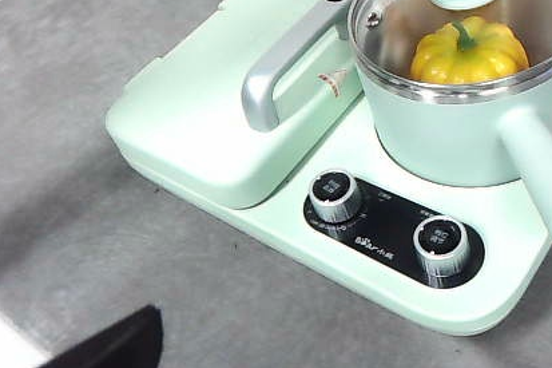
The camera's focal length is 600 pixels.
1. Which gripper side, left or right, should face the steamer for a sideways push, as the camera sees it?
Right
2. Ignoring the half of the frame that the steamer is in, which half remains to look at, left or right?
Left
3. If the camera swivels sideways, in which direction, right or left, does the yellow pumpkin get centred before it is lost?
Right
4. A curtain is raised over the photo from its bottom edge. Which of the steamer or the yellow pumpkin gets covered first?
The steamer
